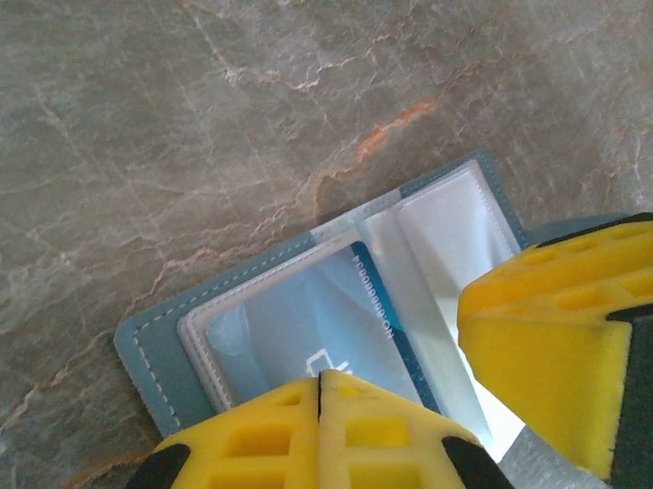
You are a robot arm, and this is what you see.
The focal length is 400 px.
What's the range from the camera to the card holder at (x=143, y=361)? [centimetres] 9.4 centimetres.
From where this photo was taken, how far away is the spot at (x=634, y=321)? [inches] 2.9 inches.
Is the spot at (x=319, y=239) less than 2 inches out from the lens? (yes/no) No.
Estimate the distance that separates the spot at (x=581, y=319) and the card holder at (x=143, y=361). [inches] 3.8 inches.
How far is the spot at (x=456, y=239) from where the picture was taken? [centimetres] 15.3 centimetres.
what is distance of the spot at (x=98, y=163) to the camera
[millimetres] 98 millimetres.
